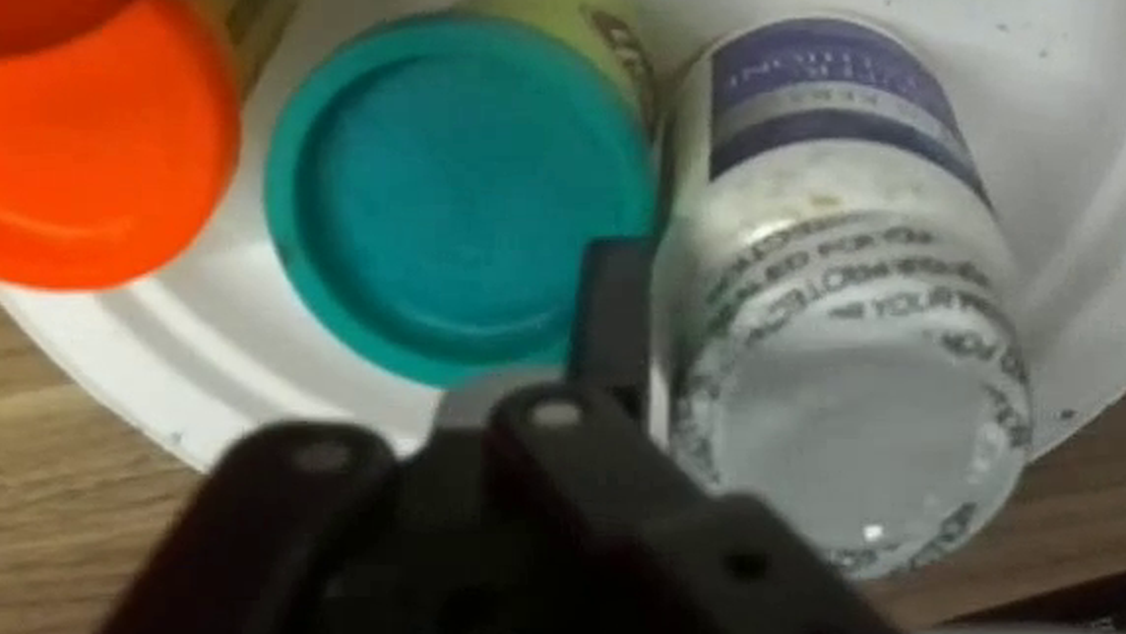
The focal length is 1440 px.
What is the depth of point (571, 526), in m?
0.104
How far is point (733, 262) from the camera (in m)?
0.161
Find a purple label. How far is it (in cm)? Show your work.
Position in the image: (821, 81)
Edge pixels: (711, 92), (952, 112)
Size in the image = √((952 − 711)² + (112 − 92)²) = 242 px
True size ≈ 3.3 cm
Distance = focal length × true size / size in the image = 1440 × 3.3 / 242 = 19.6 cm
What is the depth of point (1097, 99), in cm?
22.2
